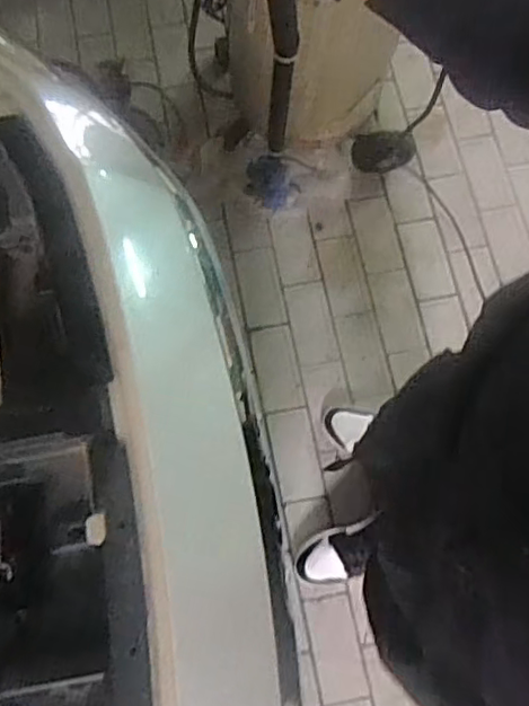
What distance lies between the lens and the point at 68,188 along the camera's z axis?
72.8 centimetres

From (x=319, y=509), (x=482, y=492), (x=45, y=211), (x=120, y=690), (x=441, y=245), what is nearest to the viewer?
(x=482, y=492)

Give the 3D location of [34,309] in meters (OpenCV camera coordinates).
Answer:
(-0.262, -0.052, 0.747)

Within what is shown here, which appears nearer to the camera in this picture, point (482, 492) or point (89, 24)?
point (482, 492)

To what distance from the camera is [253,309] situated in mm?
1611

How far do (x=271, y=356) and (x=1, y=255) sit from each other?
0.880 meters

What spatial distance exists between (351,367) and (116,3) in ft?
3.802

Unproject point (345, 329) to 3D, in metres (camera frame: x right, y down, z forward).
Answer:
(0.190, -0.063, 1.636)

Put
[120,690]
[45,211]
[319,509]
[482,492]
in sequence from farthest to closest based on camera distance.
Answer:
[319,509] > [45,211] > [120,690] > [482,492]

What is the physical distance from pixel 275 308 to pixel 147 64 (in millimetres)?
746

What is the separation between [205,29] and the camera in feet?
5.467

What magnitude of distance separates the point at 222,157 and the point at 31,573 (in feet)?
3.926

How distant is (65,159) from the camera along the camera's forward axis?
0.737 m

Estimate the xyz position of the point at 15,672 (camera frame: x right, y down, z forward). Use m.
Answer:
(-0.242, 0.304, 0.665)

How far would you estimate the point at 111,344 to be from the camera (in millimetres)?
713

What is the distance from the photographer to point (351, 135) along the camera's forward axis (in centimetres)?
160.8

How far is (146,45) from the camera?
5.794ft

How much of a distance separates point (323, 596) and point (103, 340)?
3.178ft

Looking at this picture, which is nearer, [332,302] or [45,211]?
[45,211]

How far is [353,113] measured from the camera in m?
1.530

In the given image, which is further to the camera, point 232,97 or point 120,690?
point 232,97

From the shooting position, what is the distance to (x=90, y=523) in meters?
0.664

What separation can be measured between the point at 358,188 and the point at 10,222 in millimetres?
1114
